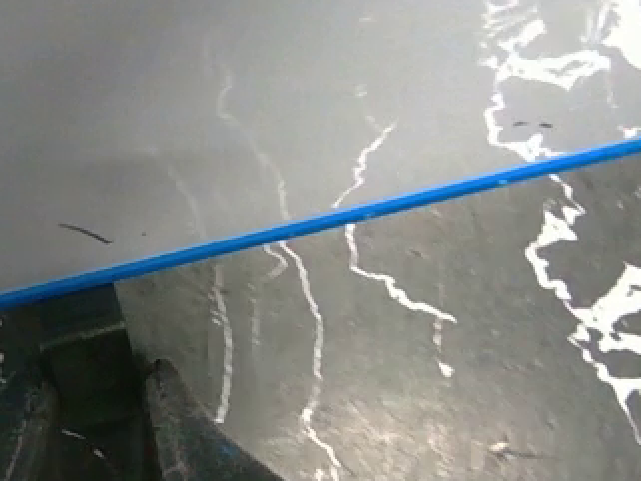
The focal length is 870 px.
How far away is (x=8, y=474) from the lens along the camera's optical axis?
8.7 centimetres

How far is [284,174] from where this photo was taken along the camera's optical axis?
0.158 meters

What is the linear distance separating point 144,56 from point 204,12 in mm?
13

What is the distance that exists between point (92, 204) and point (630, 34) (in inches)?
3.92

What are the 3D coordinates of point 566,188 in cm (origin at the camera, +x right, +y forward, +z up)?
(4.3, 17.1, 0.9)

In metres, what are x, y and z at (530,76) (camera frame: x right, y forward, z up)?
(0.035, 0.167, 0.029)

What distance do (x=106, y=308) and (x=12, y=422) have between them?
0.154 feet

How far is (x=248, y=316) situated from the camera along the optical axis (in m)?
0.158

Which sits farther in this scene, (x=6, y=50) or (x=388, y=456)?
(x=388, y=456)

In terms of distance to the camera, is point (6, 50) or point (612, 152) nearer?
point (6, 50)

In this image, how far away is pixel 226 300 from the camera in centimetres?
15.7

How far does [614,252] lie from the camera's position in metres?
0.173

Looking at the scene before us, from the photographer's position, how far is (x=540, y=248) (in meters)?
0.170

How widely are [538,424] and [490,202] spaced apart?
42 millimetres

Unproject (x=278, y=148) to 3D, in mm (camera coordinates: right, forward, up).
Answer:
(-8, 157, 16)

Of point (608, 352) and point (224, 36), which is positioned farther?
point (608, 352)

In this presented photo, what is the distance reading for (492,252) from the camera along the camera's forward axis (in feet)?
0.551

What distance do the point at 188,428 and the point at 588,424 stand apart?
9.3 centimetres

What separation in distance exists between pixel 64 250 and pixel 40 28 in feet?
0.128

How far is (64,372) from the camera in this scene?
14.0cm

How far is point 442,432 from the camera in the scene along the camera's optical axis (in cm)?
16.8
